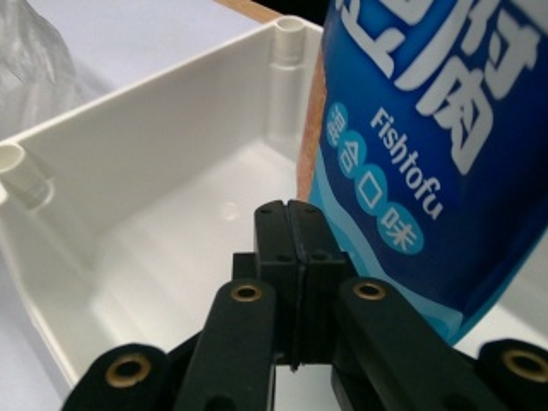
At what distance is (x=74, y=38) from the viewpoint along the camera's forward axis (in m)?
0.369

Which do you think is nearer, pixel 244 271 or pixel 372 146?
pixel 244 271

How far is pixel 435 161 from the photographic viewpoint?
9.8cm

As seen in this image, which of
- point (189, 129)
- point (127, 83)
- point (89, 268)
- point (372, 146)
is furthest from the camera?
point (127, 83)

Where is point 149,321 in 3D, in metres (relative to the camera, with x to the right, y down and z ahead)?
(-0.064, 0.059, 0.187)

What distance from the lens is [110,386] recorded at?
52 millimetres

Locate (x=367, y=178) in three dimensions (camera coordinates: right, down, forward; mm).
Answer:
(30, -8, 121)

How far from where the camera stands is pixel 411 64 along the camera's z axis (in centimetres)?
9.8

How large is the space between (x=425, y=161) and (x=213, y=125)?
158 mm

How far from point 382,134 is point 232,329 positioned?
7.5 cm

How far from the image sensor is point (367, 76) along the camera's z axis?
11.2 centimetres

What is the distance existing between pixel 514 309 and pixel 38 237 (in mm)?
237

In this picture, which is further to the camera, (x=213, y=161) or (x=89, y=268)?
(x=213, y=161)

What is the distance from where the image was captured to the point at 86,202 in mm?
192

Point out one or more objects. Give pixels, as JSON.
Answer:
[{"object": "pouch", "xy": [483, 144]}]

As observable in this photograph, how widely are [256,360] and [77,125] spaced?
0.156 metres

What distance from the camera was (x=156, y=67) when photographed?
340 millimetres

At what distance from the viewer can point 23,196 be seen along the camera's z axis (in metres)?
0.152
